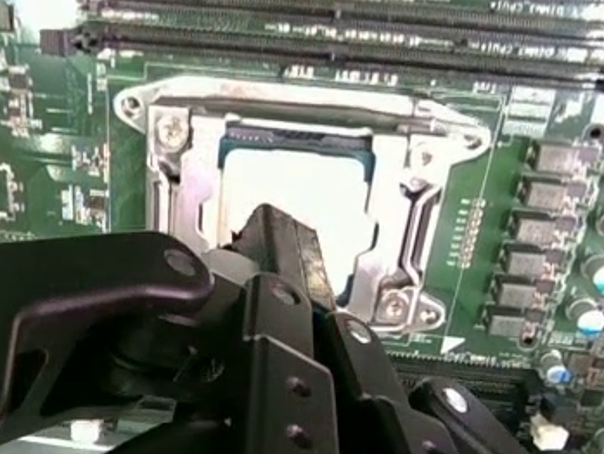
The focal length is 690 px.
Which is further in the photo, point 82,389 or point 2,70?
point 2,70

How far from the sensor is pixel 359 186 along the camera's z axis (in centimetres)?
19.5

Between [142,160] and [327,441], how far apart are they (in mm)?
134

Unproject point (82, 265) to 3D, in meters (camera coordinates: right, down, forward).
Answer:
(-0.032, 0.006, 0.097)

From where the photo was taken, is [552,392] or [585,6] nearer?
[585,6]

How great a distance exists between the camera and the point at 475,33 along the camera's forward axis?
0.183m

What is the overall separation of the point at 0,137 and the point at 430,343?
0.146 metres

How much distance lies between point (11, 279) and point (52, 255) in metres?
0.010

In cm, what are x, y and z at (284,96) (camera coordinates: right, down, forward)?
(-0.5, -3.5, 19.0)

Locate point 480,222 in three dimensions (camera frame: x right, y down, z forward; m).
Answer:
(0.051, -0.001, 0.206)

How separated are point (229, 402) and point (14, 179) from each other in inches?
5.47

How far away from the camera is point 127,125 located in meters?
0.195

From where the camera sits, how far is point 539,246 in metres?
0.206

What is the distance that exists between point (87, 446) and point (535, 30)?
0.190 meters

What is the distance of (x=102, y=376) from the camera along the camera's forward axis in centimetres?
10.3

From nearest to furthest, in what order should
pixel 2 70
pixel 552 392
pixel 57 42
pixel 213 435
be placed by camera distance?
pixel 213 435, pixel 57 42, pixel 2 70, pixel 552 392

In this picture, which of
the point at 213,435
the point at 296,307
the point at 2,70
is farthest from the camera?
the point at 2,70

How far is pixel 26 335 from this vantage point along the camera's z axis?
0.271ft

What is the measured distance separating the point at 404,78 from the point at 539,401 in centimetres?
10.7

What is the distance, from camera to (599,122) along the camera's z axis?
0.195 m

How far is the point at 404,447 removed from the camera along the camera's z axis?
0.091 metres

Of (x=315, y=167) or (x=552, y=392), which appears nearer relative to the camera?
(x=315, y=167)

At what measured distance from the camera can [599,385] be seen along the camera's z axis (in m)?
0.228
